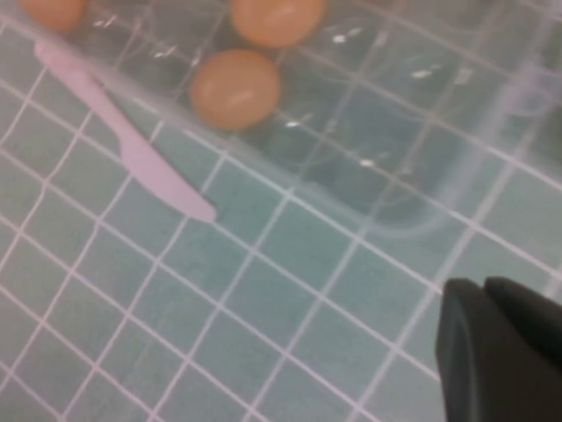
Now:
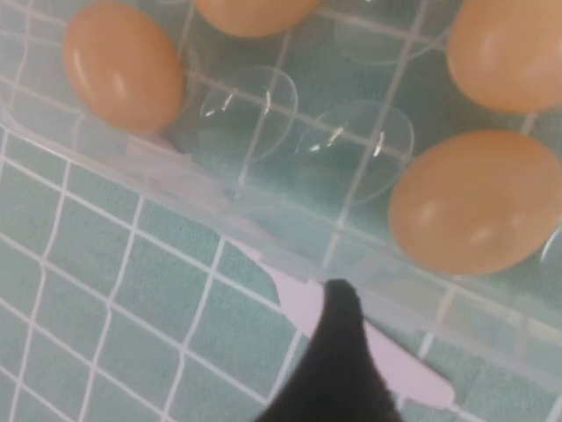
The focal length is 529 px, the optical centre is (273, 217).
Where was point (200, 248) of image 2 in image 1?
[74, 115]
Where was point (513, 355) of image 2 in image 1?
[250, 192]
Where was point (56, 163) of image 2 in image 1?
out of view
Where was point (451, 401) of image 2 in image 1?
[213, 219]
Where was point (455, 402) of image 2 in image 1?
[216, 220]
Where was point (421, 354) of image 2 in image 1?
[202, 191]
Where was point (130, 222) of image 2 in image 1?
[26, 94]
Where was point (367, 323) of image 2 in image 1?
[174, 171]
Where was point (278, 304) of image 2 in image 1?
[120, 157]
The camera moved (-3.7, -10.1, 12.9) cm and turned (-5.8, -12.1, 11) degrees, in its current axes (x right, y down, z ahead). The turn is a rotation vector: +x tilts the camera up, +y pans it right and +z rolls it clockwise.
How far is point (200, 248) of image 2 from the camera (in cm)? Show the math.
Match in image 1: (74, 115)
Lens distortion: small
Corrected for the turn = (74, 115) rotated by (5.8, 12.1, -11) degrees = (171, 94)
Parallax in y = 94 − 248 = -154 px
Pixels from centre = 94 − 217 = -123 px
Depth = (focal length × move down − pixels from centre × move ahead) / parallax = (529 × (-10.1) − (-123) × 12.9) / (-154) = (-5342.9 − (-1586.7)) / (-154) = -3756.2 / (-154) = 24.4 cm
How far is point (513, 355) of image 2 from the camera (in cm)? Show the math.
Match in image 1: (250, 192)
Lens distortion: small
Corrected for the turn = (250, 192) rotated by (5.8, 12.1, -11) degrees = (353, 131)
Parallax in y = 131 − 355 = -224 px
Pixels from centre = 131 − 217 = -86 px
Depth = (focal length × move down − pixels from centre × move ahead) / parallax = (529 × (-10.1) − (-86) × 12.9) / (-224) = (-5342.9 − (-1109.4)) / (-224) = -4233.5 / (-224) = 18.9 cm
